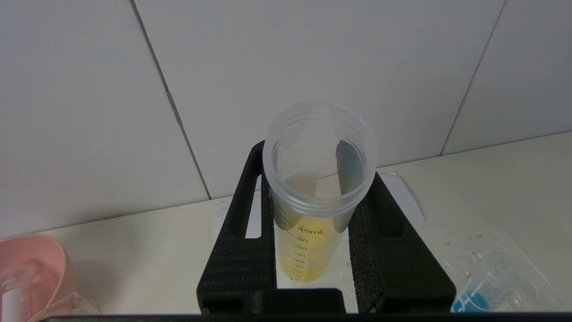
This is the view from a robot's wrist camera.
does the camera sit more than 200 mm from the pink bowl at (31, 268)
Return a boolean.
true

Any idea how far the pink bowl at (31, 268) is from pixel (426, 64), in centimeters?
That's roughly 57.1 cm.

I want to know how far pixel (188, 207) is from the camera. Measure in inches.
Somewhere near 18.1 in.

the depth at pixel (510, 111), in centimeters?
The depth is 45.5 cm.

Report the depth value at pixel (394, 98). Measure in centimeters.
39.6 cm.

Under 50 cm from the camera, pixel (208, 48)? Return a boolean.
true

